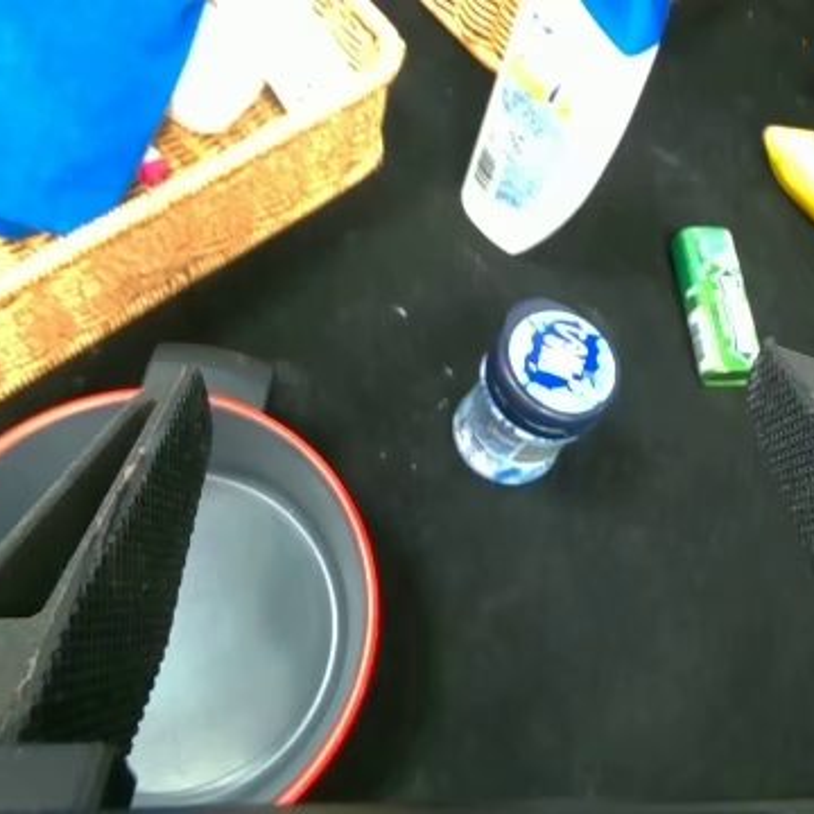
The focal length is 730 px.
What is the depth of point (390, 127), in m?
0.389
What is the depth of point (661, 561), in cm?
32.2
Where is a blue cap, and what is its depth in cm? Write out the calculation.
Location: (552, 369)
Edges: (496, 343), (609, 400)
Apparent size = √((609 − 496)² + (400 − 343)²) = 127 px
Real size ≈ 4.5 cm
Depth = focal length × real size / apparent size = 730 × 4.5 / 127 = 25.9 cm
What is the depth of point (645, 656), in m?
0.304
